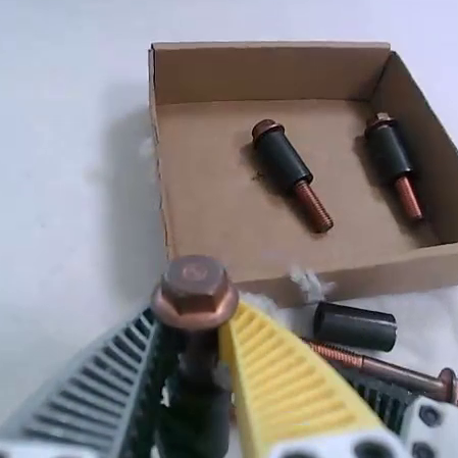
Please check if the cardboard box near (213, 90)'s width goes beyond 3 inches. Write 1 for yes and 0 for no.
1
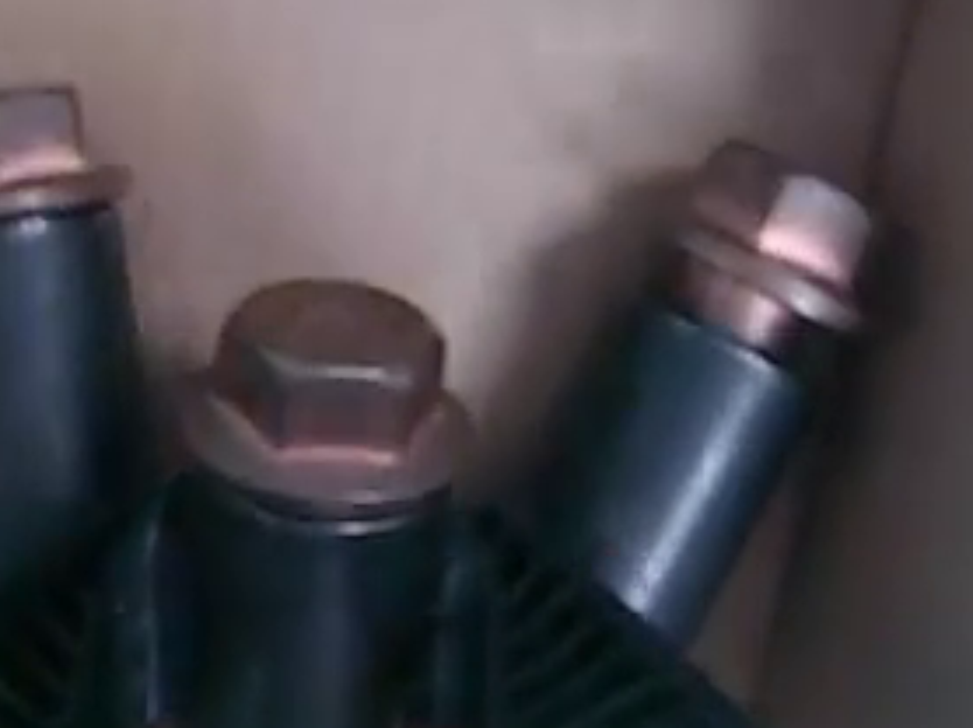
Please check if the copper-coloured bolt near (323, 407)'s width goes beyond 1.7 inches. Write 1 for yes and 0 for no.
0
